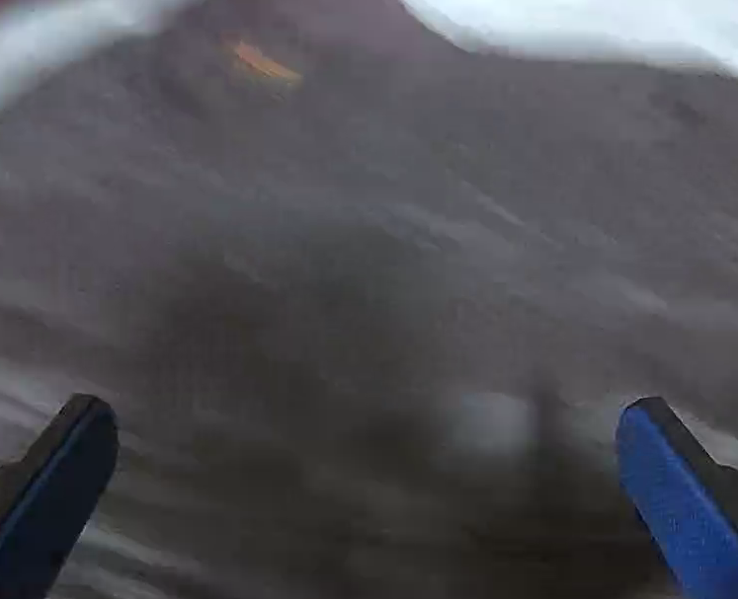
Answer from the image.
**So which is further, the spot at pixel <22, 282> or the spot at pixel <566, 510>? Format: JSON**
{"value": "spot at pixel <22, 282>"}

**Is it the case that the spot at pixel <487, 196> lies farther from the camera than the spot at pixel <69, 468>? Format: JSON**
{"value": true}

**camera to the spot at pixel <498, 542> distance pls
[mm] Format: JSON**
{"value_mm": 175}

